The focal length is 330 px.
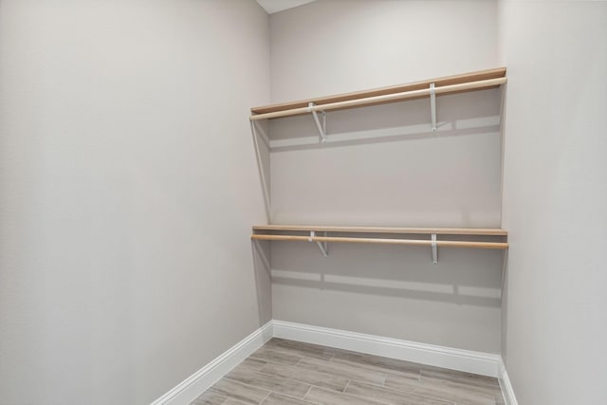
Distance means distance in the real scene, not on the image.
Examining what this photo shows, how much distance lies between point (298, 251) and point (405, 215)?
0.85m

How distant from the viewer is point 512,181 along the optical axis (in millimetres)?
1579

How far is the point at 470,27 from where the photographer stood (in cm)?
203

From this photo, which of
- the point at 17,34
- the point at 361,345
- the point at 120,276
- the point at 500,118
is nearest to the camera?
the point at 17,34

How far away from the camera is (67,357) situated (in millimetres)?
1241

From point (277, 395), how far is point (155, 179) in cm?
135

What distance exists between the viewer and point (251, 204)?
242 centimetres

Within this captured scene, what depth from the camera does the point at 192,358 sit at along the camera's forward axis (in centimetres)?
184

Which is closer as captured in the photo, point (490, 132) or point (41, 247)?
point (41, 247)

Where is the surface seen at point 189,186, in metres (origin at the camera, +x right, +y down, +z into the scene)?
(-0.64, -0.09, 1.83)

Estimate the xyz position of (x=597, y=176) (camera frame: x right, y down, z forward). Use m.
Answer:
(0.63, -0.05, 0.70)

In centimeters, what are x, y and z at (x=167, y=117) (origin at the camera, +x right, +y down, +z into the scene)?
(-71, -45, 171)

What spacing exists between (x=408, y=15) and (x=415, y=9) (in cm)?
6

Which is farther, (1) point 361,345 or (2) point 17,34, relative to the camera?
(1) point 361,345

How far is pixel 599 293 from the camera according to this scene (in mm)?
695

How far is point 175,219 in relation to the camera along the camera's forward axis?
68.7 inches

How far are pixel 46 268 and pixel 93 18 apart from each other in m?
1.01

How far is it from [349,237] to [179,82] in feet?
4.71

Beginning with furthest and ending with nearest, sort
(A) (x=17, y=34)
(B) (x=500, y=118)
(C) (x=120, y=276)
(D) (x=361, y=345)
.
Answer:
(D) (x=361, y=345) > (B) (x=500, y=118) > (C) (x=120, y=276) > (A) (x=17, y=34)

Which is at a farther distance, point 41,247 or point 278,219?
point 278,219

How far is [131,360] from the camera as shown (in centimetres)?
149

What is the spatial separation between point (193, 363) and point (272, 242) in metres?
1.05

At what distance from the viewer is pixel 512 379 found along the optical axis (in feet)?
5.27
